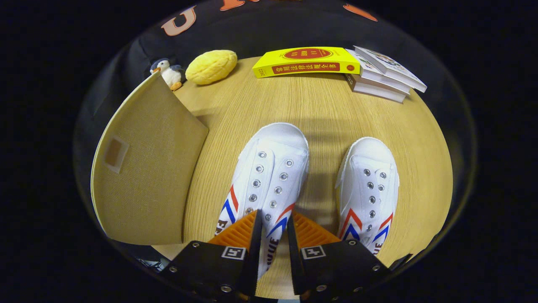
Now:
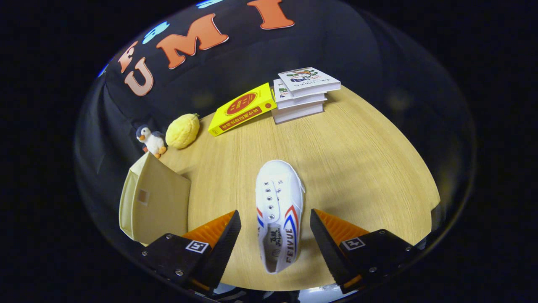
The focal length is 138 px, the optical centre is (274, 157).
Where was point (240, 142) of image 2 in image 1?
[301, 94]
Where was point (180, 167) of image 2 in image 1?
[195, 107]
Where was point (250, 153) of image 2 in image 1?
[318, 113]
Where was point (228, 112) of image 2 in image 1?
[288, 56]
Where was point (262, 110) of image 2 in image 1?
[340, 69]
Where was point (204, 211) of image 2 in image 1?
[220, 186]
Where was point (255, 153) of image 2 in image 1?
[326, 115]
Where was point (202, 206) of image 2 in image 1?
[217, 175]
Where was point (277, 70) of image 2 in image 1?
[349, 42]
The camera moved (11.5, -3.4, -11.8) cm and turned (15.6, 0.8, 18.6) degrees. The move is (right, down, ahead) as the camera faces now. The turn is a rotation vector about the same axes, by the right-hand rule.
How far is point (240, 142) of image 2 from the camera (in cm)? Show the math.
Same point in image 1: (301, 94)
Lens distortion: too large to triangulate
Depth by eye ≈ 40.2 cm
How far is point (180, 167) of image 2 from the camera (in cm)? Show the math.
Same point in image 1: (195, 107)
Lens distortion: too large to triangulate
Depth by eye ≈ 43.3 cm
